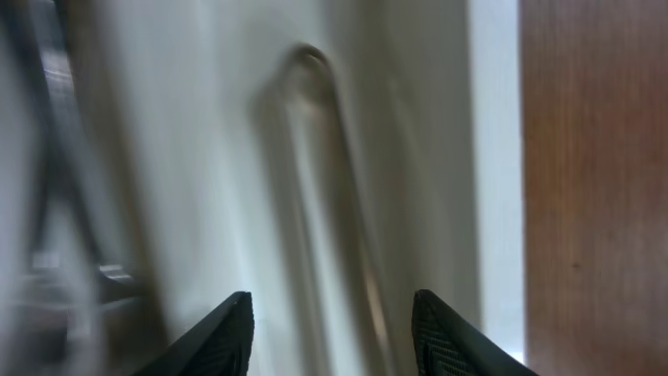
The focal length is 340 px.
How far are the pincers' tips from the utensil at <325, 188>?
6.7 cm

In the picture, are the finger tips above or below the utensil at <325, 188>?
below

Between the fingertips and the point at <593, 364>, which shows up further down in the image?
the point at <593, 364>

